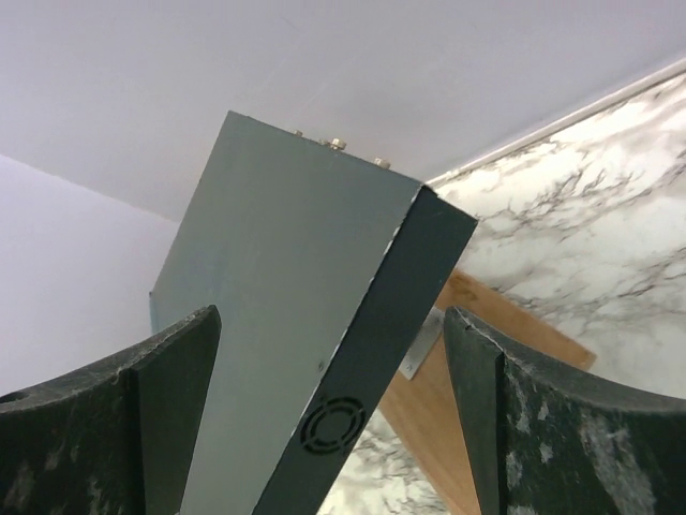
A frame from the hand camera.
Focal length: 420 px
<question>Measured from the camera, is the spot at (374, 186) farther than the spot at (569, 395)?</question>
<answer>Yes</answer>
<question>Measured from the camera, is the spot at (373, 387) farther than the spot at (588, 26)?</question>
<answer>No</answer>
<question>Measured from the camera, is the spot at (535, 270) farther than the spot at (46, 208)?</question>
<answer>No</answer>
<question>i need the depth for the spot at (513, 155)
[cm]</question>
<answer>58.1 cm</answer>
<question>Tell me how far it is between the spot at (374, 186) and the spot at (588, 26). [cm]</question>
<answer>39.4 cm</answer>
